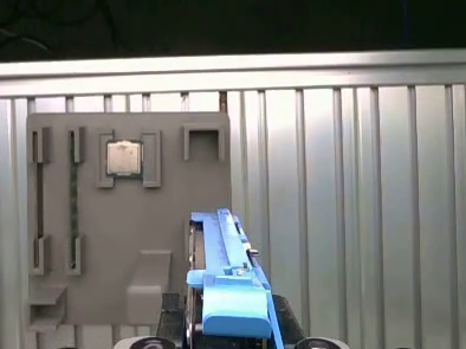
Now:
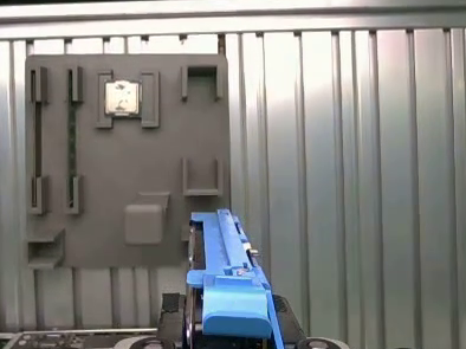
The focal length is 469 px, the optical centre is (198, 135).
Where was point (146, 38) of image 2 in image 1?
[147, 96]
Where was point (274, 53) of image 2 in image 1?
[276, 111]
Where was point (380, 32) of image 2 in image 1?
[381, 89]
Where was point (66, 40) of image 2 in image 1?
[68, 98]
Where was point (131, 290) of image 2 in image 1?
hidden
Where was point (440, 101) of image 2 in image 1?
[442, 155]
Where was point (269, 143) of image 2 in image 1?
[270, 197]
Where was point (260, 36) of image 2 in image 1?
[262, 93]
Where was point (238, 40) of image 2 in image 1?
[239, 97]
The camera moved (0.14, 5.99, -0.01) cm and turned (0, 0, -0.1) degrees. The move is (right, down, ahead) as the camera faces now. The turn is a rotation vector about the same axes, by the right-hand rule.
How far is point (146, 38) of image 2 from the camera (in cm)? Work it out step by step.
Match in image 1: (147, 96)
Lens distortion: small
Without the rotation = (147, 96) rotated by (0, 0, 0.1) degrees = (147, 96)
Shift in y = 96 - 38 = 58 px
Pixels from centre = 96 - 135 = -39 px
Depth = (focal length · move down - pixels from centre · move ahead) / shift = (469 · 5.99 - (-39) · (-0.01)) / 58 = (2809.31 - 0.39) / 58 = 2808.92 / 58 = 48.4 cm
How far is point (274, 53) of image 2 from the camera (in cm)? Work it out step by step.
Match in image 1: (276, 111)
Lens distortion: small
Without the rotation = (276, 111) rotated by (0, 0, 0.1) degrees = (276, 111)
Shift in y = 111 - 53 = 58 px
Pixels from centre = 111 - 135 = -24 px
Depth = (focal length · move down - pixels from centre · move ahead) / shift = (469 · 5.99 - (-24) · (-0.01)) / 58 = (2809.31 - 0.24) / 58 = 2809.07 / 58 = 48.4 cm
